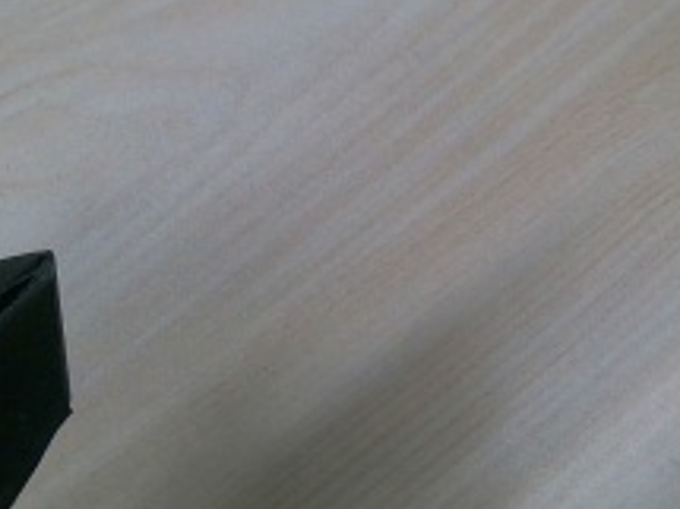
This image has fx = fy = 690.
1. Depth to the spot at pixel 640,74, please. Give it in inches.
The distance between the camera and the spot at pixel 640,74 comes out to 6.3 inches.
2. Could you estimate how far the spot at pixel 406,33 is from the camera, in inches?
By my estimate, the spot at pixel 406,33 is 6.2 inches from the camera.
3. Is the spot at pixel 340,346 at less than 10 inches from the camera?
Yes.
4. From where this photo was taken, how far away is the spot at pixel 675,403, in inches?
By my estimate, the spot at pixel 675,403 is 5.6 inches from the camera.
